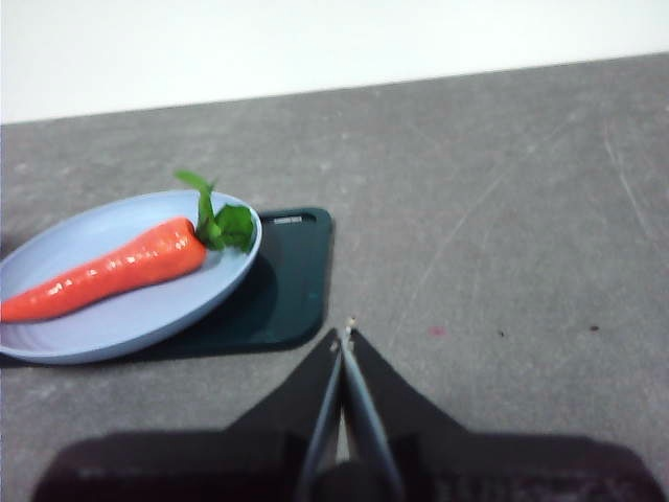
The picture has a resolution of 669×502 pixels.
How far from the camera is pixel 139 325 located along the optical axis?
1.018 feet

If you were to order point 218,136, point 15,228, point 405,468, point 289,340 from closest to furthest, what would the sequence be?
point 405,468 < point 289,340 < point 15,228 < point 218,136

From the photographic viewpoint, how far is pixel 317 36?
684 millimetres

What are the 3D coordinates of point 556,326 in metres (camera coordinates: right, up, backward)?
(0.124, -0.045, -0.276)

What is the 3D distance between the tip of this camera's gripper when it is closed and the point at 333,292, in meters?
0.205

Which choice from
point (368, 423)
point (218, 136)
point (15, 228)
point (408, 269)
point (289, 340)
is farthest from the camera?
point (218, 136)

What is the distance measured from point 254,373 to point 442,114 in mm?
422

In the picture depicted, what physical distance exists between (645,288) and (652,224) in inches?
3.01

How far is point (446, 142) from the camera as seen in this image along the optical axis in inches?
20.03

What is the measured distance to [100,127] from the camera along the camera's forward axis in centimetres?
70.9

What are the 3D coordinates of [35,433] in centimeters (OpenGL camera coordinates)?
(-17.1, -10.2, -26.1)

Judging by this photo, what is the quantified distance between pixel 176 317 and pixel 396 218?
0.649ft

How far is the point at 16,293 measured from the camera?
13.45 inches

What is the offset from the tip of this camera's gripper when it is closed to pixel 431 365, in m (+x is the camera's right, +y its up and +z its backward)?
(0.049, -0.035, -0.141)

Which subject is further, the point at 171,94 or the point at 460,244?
the point at 171,94

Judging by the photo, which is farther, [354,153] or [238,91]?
[238,91]

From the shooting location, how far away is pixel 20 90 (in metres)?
0.754

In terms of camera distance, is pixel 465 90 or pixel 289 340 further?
pixel 465 90

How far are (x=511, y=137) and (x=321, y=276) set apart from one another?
0.948 ft

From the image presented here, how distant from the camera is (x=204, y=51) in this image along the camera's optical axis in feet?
2.314

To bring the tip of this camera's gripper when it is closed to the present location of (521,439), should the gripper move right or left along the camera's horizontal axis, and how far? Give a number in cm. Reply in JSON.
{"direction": "right", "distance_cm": 2.1}

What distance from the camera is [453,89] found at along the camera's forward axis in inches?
25.60

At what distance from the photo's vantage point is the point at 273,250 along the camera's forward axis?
373 mm

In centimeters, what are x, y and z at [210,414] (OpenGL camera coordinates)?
(-7.2, -9.0, -25.8)

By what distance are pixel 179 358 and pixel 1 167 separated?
1.658ft

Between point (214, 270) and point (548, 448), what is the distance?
320mm

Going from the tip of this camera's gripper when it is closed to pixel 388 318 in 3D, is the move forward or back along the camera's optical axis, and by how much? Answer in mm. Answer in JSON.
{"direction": "forward", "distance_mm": 177}
